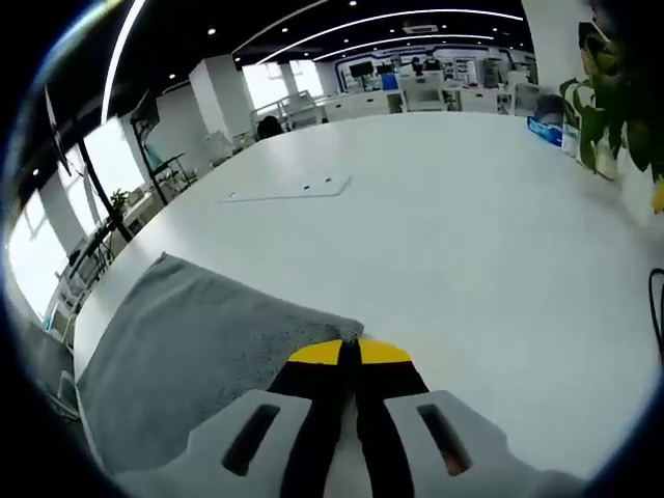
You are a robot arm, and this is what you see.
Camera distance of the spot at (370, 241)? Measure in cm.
19.3

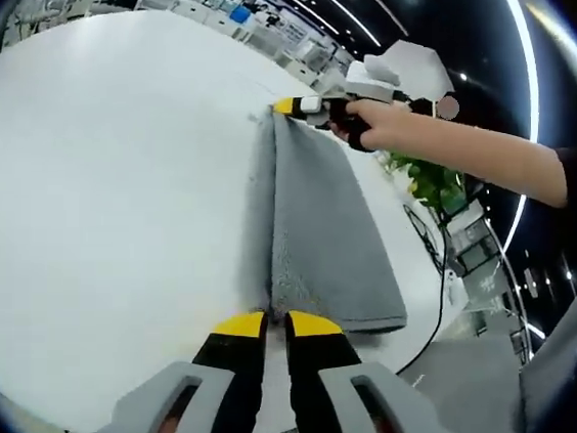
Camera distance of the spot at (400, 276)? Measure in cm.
33.2

